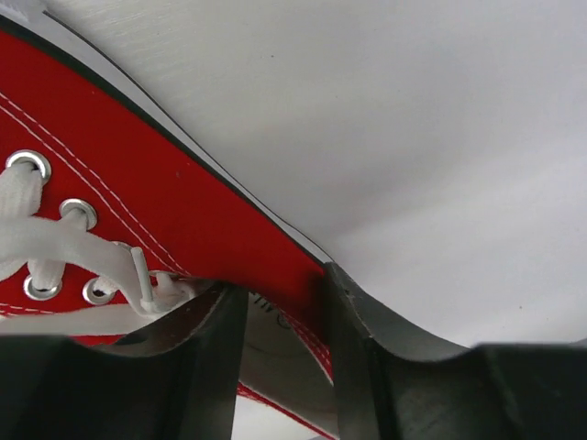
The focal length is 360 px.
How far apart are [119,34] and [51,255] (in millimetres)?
77

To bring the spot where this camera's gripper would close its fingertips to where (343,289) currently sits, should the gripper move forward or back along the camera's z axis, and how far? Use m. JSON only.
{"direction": "back", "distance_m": 0.038}

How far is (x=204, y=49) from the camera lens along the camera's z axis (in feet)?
0.425

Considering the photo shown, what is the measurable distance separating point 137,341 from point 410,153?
0.465 feet

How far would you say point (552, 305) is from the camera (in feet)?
0.840

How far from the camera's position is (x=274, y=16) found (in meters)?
0.128

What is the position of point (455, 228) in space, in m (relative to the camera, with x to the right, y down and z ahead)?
(0.090, 0.003, 0.199)

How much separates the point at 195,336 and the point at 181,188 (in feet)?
0.190

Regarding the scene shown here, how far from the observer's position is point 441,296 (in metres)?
0.226

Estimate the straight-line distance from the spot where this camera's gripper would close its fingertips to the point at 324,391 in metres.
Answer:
0.056

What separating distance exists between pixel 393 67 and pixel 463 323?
18.2 cm

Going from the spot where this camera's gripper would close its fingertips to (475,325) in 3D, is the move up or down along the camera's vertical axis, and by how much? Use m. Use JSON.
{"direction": "down", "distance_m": 0.052}

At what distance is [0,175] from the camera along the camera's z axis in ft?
0.369

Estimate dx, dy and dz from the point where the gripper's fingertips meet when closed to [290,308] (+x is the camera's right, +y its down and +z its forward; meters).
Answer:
(0.003, 0.012, -0.015)

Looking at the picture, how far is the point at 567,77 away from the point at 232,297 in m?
0.180

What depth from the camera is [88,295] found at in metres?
0.134

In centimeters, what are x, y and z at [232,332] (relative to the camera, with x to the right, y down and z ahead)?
(-1.8, 3.3, 10.7)

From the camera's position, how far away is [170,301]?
13.0 cm

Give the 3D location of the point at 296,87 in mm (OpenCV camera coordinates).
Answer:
(1, -54, 143)

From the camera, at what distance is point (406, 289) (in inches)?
8.50

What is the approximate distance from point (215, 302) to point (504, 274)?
204 millimetres

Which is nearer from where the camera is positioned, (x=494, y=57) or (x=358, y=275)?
(x=494, y=57)

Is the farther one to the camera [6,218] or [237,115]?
[237,115]

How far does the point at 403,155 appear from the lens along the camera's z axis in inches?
6.63

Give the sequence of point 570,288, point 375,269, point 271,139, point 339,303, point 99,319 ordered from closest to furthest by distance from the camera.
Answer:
point 339,303
point 99,319
point 271,139
point 375,269
point 570,288

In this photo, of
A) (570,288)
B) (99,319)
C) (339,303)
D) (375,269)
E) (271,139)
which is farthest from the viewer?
(570,288)

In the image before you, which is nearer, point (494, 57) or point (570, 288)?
point (494, 57)
